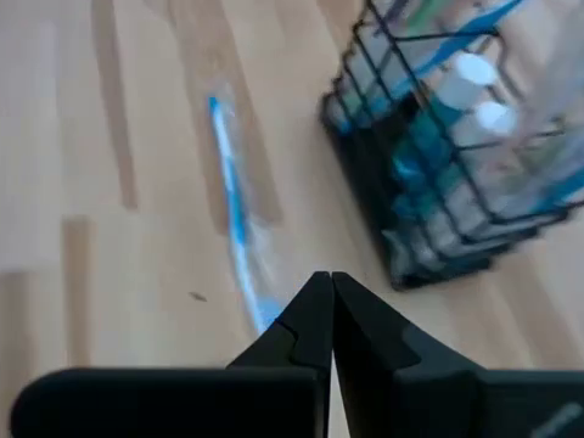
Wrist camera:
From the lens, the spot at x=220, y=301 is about 23.0 centimeters away.
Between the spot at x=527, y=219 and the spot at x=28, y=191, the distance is 27.4 centimeters.
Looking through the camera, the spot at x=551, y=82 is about 16.6 centimeters away.
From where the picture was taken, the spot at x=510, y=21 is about 40.7 centimeters away.
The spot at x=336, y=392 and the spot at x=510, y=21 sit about 41.0 centimeters from each other.
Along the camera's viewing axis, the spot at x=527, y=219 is 18.1 centimeters out.
